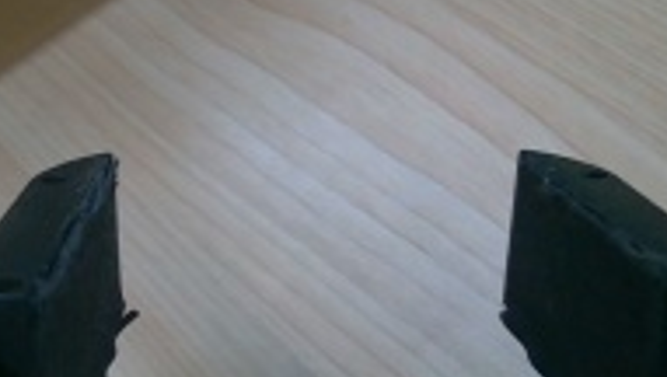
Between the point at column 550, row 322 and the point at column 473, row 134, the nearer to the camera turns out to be the point at column 550, row 322.
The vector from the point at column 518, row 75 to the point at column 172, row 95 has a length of 8.0 centimeters.
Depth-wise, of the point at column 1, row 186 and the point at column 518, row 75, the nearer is the point at column 1, row 186.
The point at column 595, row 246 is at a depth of 8.3 centimeters.
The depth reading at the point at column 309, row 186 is 16.1 centimeters.
